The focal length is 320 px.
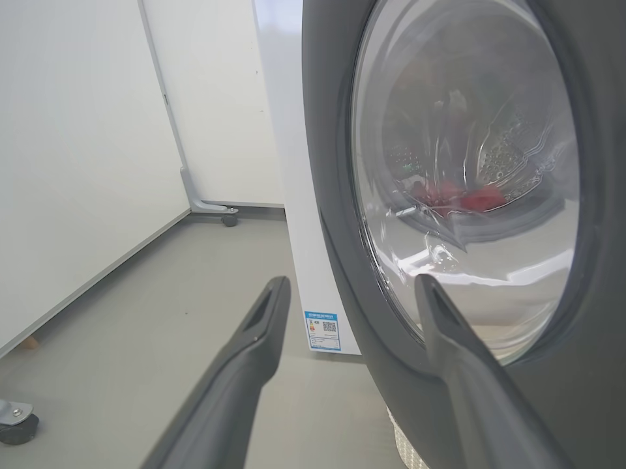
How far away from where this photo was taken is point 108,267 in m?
0.98

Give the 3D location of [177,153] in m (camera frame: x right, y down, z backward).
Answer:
(-0.468, -0.279, -1.143)

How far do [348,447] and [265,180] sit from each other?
837 millimetres

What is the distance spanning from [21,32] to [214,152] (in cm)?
53.3

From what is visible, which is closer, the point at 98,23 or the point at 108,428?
the point at 108,428

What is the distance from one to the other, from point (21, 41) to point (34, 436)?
30.99 inches

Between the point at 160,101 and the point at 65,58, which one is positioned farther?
the point at 160,101

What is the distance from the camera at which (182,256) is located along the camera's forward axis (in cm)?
107.4

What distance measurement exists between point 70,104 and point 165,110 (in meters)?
0.29

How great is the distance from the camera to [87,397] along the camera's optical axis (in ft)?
2.12

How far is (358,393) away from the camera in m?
0.58

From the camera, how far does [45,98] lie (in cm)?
75.8

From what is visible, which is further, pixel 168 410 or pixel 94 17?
pixel 94 17

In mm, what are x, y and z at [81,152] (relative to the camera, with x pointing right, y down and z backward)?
(-590, -210, -854)

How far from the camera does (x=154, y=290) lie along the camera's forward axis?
933 millimetres

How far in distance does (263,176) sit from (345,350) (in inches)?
27.02

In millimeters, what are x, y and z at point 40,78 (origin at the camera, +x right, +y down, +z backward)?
(-611, -351, -740)

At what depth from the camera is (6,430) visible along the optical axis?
0.58 metres

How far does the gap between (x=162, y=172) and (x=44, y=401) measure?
694 mm

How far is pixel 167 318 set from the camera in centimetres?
82.2

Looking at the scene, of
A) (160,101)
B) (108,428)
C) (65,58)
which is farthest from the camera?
(160,101)

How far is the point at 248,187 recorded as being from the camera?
1148 mm

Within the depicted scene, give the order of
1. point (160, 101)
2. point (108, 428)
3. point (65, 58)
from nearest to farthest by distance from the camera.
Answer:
point (108, 428) < point (65, 58) < point (160, 101)
